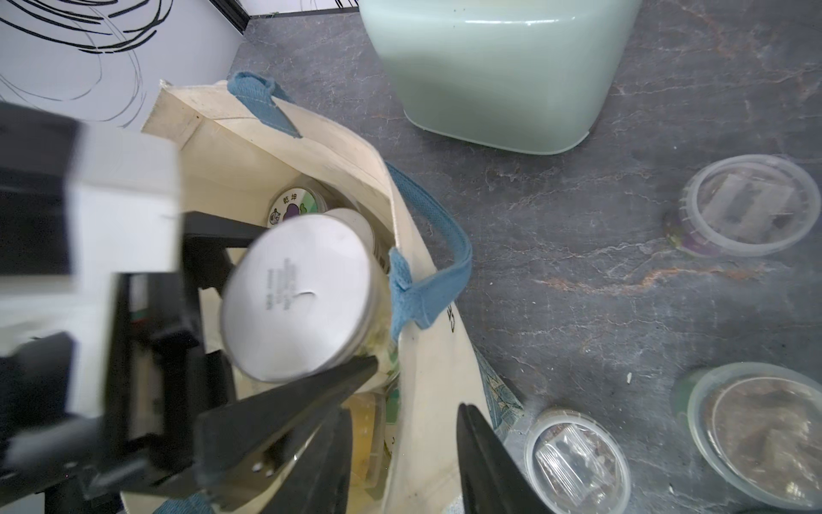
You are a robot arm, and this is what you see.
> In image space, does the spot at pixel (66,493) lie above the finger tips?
No.
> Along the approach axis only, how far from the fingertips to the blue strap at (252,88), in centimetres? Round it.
Still 14 cm.
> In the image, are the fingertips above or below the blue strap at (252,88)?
In the image, the fingertips are below the blue strap at (252,88).
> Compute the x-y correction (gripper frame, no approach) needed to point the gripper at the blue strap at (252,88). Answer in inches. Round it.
Go 4 in left and 4 in up.
